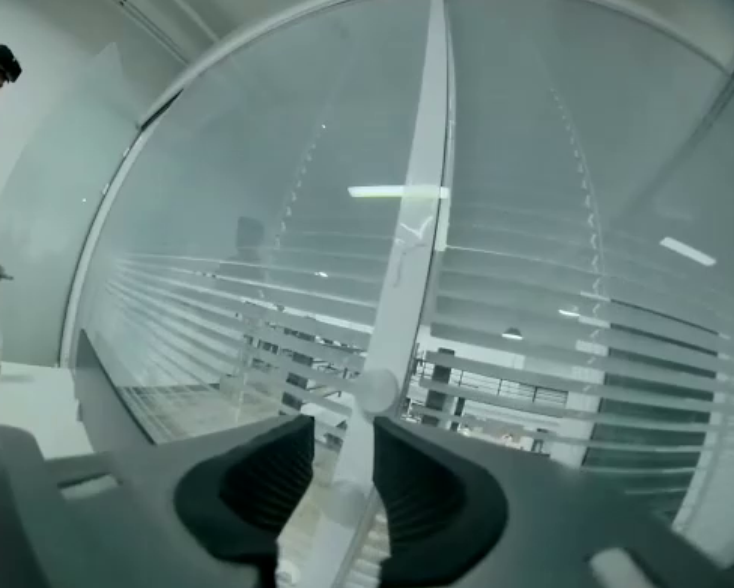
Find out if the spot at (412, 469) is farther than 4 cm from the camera yep
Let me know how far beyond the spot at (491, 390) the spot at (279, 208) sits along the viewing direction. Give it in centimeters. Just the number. 11.4
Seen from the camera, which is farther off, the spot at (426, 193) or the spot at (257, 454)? spot at (426, 193)
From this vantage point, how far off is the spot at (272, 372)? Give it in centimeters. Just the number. 20.5
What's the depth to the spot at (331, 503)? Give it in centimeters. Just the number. 14.5
